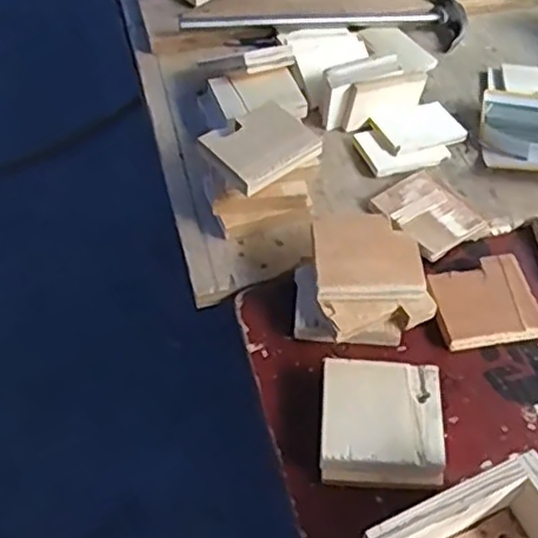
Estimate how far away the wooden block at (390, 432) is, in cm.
54.1
